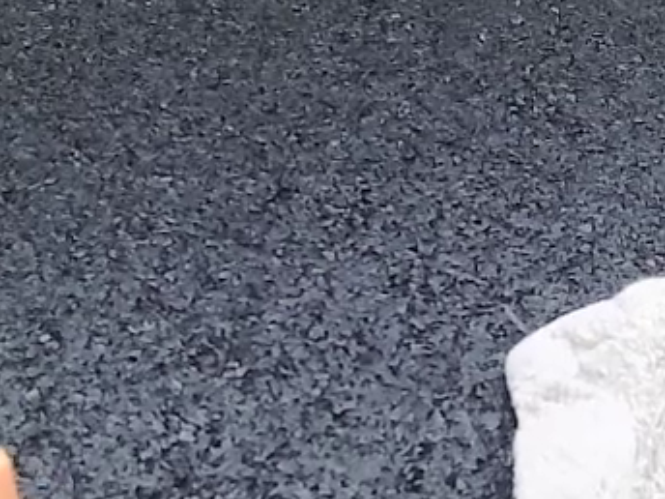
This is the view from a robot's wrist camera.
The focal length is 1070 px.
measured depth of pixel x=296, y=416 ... 15.9 centimetres.
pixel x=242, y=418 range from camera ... 15.9 centimetres.
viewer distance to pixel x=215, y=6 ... 21.6 centimetres.
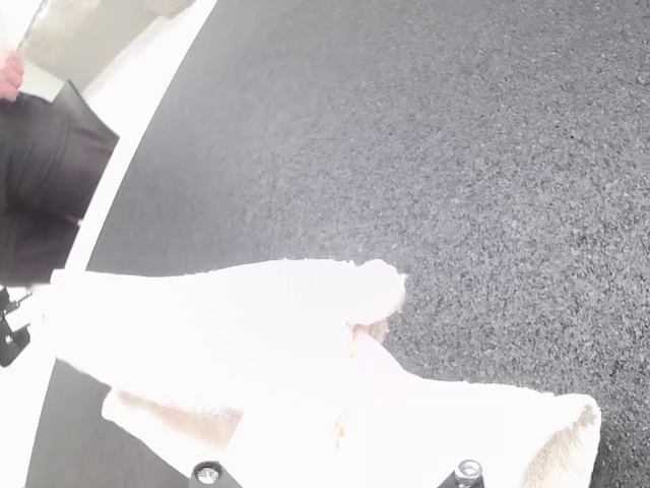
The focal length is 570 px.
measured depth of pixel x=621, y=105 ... 22.9 centimetres.
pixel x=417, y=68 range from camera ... 36.0 centimetres.
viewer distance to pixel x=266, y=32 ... 60.2 centimetres.
